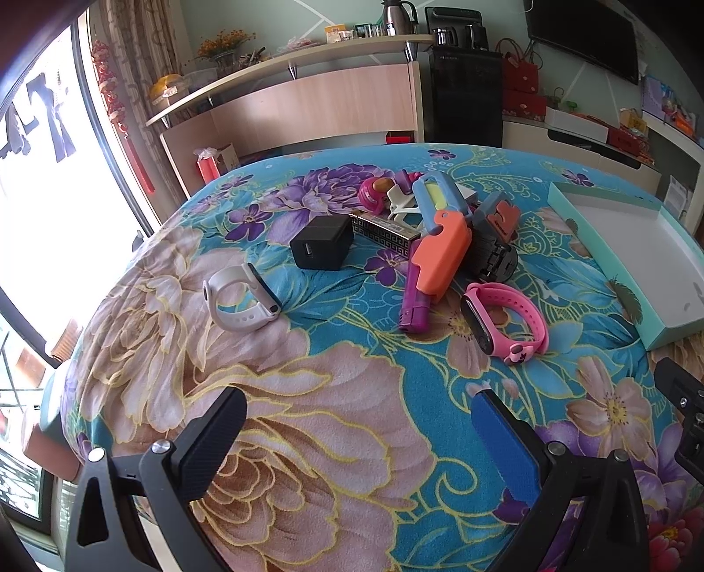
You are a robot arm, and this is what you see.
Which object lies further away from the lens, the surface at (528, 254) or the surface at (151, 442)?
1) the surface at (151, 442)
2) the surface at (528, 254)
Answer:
2
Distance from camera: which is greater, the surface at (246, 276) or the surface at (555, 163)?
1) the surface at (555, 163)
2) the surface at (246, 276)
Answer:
1
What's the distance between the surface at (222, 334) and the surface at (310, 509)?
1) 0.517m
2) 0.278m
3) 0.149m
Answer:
3
